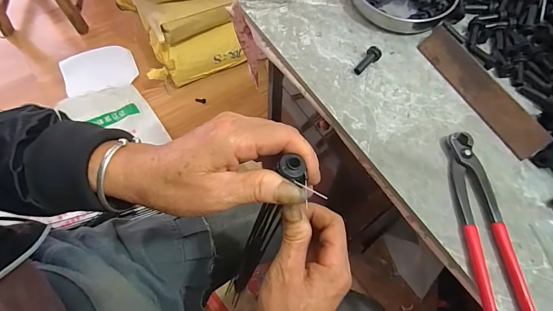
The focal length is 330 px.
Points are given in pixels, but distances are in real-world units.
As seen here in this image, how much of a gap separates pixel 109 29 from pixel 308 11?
1376 mm

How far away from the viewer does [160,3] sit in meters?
1.140

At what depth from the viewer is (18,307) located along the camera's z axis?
228 millimetres

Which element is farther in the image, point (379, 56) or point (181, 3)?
point (181, 3)

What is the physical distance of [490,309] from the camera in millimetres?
294

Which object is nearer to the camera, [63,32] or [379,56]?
[379,56]

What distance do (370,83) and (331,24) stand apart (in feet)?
0.347

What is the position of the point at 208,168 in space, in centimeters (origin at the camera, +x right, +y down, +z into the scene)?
(-4.4, 0.9, 21.7)

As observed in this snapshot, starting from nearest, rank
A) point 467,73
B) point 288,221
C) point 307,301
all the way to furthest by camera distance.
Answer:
point 307,301 < point 288,221 < point 467,73

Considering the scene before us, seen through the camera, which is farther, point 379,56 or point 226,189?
point 379,56

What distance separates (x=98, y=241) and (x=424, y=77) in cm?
48.3

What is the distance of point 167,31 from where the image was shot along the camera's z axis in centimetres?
113.8

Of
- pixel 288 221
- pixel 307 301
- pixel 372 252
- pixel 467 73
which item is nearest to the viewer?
pixel 307 301

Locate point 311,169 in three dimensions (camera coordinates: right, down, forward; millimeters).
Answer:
(25, 10, 237)

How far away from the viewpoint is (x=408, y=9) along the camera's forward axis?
1.572 feet

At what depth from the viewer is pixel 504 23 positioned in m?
0.446

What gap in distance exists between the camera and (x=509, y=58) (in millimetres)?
419

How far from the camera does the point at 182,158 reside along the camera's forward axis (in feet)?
0.715

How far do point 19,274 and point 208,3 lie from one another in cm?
112.1

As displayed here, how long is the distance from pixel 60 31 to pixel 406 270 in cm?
178.0

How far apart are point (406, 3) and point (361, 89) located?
17.8 cm

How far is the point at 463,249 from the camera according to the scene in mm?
322

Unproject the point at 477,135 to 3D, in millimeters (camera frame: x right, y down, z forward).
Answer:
(230, -23, 379)
